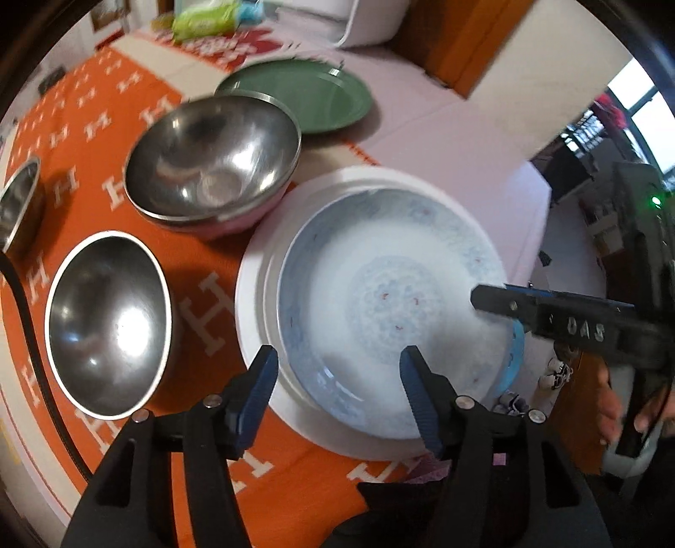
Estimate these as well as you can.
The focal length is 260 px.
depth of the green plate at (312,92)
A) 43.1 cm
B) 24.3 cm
B)
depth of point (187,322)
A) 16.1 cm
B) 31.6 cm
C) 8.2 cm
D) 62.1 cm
A)
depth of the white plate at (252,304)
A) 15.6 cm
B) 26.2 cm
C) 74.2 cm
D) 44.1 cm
A)
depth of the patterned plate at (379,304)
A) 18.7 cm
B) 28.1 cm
A)
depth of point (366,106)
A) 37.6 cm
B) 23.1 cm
B)
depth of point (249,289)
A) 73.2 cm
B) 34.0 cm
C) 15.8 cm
C)
